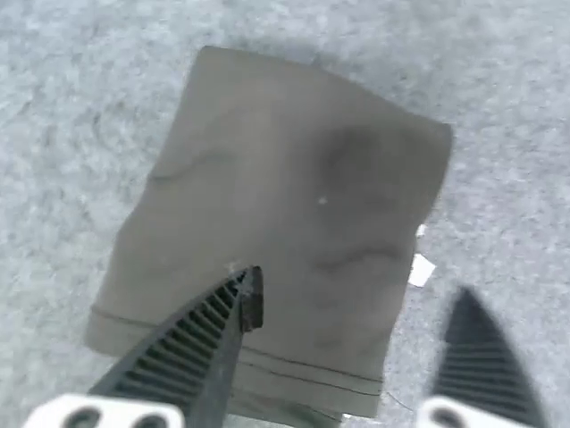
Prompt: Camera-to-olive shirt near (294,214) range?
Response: ~8.7 inches

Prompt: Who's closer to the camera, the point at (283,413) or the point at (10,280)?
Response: the point at (283,413)

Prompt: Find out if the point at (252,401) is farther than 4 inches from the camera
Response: yep

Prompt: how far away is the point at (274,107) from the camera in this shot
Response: ~8.8 inches

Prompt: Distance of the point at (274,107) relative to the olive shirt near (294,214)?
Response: ~2.4 inches

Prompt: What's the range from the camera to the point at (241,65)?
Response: ~8.9 inches

